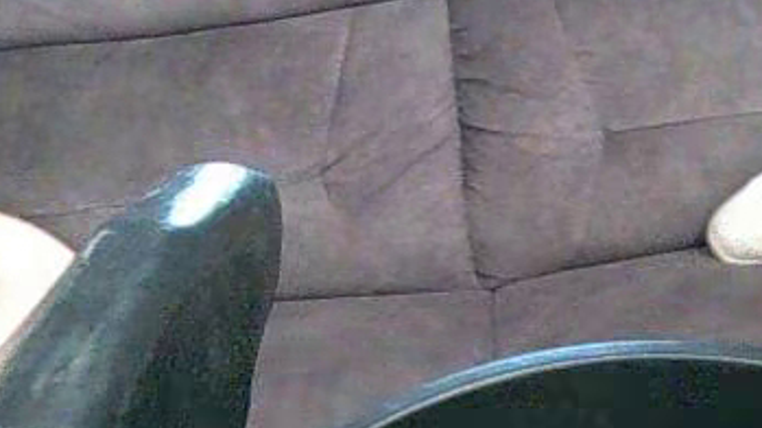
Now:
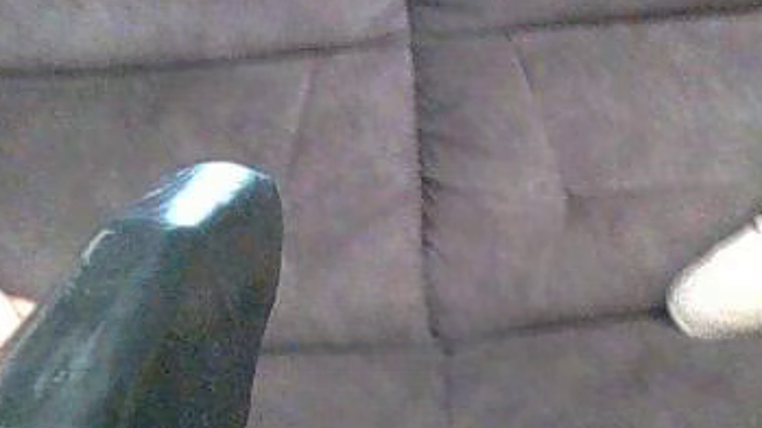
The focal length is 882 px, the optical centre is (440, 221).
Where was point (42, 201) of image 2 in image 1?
[101, 161]
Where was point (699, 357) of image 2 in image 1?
[738, 284]
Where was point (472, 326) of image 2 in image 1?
[514, 264]
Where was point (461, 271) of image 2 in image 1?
[503, 211]
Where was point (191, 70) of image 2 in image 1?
[234, 29]
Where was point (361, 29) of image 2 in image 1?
out of view
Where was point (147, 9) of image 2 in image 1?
out of view
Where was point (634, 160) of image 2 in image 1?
[669, 94]
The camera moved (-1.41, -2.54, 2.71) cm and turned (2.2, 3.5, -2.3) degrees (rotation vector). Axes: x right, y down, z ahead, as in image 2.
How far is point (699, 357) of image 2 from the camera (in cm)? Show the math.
Same point in image 1: (738, 284)
Lens distortion: small
With the camera's turn undone = (738, 284) rotated by (-2.2, -3.5, 2.3) degrees = (677, 327)
Shift in y = 327 - 357 = -30 px
Pixels from centre = 327 - 221 = 106 px
Depth = (focal length × move down - pixels from centre × move ahead) / shift = (882 × (-2.54) - 106 × 2.71) / (-30) = (-2240.28 - 287.26) / (-30) = -2527.54 / (-30) = 84.3 cm
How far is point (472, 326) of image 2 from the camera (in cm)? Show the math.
Same point in image 1: (514, 264)
Lens distortion: small
With the camera's turn undone = (514, 264) rotated by (-2.2, -3.5, 2.3) degrees = (458, 300)
Shift in y = 300 - 326 = -26 px
Pixels from centre = 300 - 221 = 79 px
Depth = (focal length × move down - pixels from centre × move ahead) / shift = (882 × (-2.54) - 79 × 2.71) / (-26) = (-2240.28 - 214.09) / (-26) = -2454.37 / (-26) = 94.4 cm
